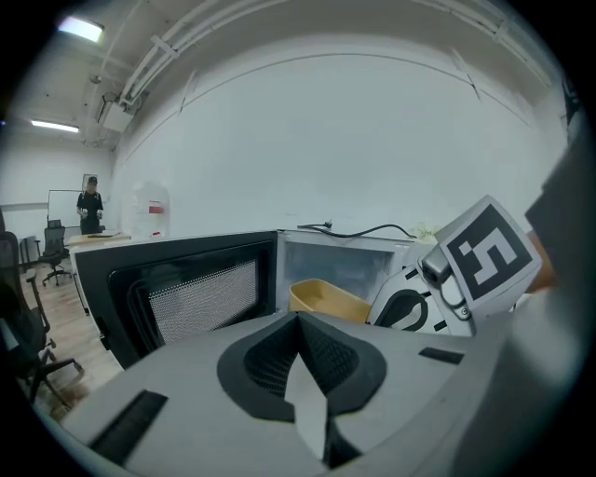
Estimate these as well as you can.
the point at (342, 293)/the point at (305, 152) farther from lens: point at (305, 152)
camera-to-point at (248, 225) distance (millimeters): 779
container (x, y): (327, 298)
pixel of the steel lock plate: no steel lock plate visible
